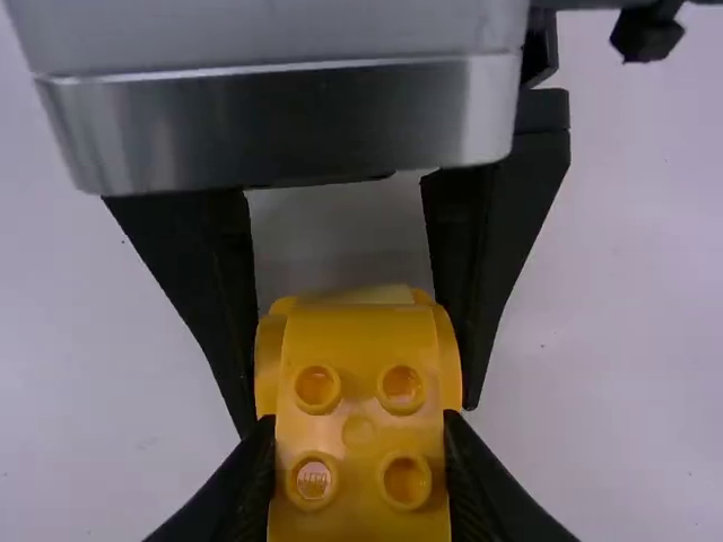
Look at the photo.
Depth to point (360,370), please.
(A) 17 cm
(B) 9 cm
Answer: (B) 9 cm
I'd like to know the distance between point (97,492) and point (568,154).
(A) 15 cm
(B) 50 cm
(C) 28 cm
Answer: (A) 15 cm
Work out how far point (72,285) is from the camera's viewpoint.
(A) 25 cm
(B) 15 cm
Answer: (B) 15 cm
